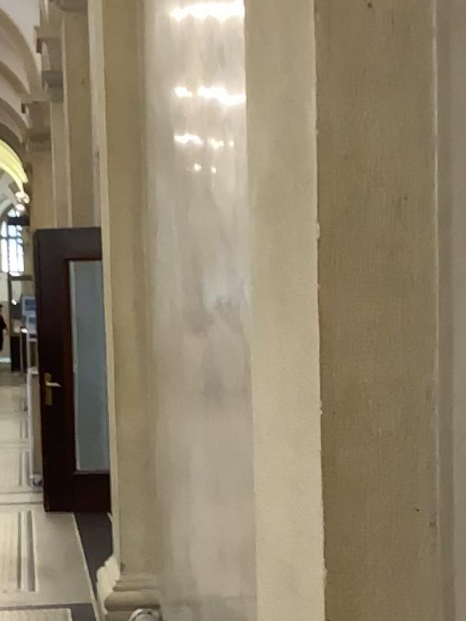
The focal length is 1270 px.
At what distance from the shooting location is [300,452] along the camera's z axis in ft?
6.57

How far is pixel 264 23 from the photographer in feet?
6.98

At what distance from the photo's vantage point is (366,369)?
1.85 m

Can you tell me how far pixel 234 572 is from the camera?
3595 millimetres

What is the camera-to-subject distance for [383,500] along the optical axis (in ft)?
6.10

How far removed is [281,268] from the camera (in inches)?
82.4

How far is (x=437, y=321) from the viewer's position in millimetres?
1860

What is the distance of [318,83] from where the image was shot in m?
1.87

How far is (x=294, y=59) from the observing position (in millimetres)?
1984
